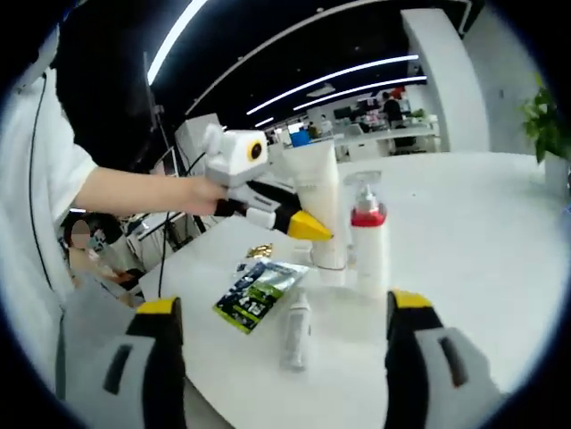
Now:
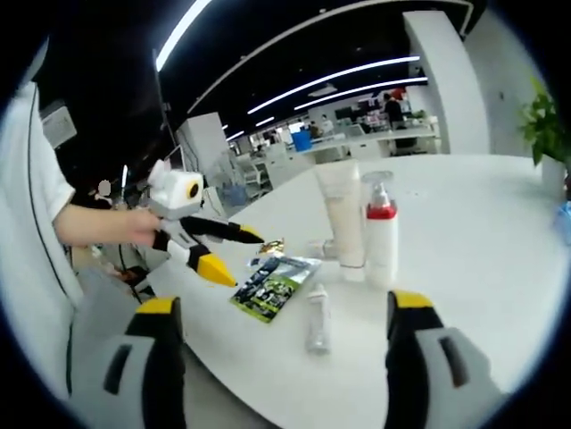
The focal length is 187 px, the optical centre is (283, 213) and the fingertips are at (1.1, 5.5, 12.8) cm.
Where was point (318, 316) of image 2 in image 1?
[298, 331]
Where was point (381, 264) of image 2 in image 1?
[369, 274]
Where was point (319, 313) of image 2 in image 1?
[299, 327]
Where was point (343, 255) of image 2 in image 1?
[323, 256]
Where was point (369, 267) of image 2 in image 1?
[356, 277]
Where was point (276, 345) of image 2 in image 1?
[255, 357]
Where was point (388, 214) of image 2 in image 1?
[376, 220]
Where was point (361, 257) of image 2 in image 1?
[342, 259]
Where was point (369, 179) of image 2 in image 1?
[354, 180]
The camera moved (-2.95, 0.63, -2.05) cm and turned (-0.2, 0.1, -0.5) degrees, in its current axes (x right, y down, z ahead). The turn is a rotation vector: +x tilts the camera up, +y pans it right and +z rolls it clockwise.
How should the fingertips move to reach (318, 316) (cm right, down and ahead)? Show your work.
In image 1: (298, 331)
Lens distortion: too large to triangulate
Depth: about 20.6 cm
Right of the camera: about 4.5 cm
Down from the camera: about 12.9 cm
Offset = (right, down, depth) - fingertips = (4.5, 12.9, 20.6) - (1.1, 5.5, 12.8) = (3.4, 7.4, 7.8) cm
Between the fingers? no
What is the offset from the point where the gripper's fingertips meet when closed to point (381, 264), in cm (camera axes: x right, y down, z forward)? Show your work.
In image 1: (369, 274)
Lens distortion: too large to triangulate
Depth: about 22.0 cm
Right of the camera: about 13.2 cm
Down from the camera: about 6.9 cm
Offset = (right, down, depth) - fingertips = (13.2, 6.9, 22.0) - (1.1, 5.5, 12.8) = (12.1, 1.4, 9.2) cm
Between the fingers? no
